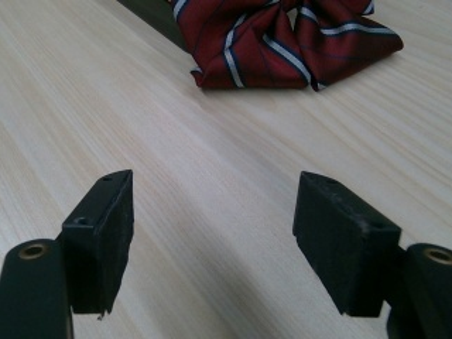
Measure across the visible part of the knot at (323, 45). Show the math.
True size ≈ 13.6 cm
Edges: (187, 45), (401, 45)
Size in the image = 401 − 187 = 214 px
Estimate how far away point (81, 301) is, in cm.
7.2
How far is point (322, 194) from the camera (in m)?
0.08
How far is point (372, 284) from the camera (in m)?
0.07
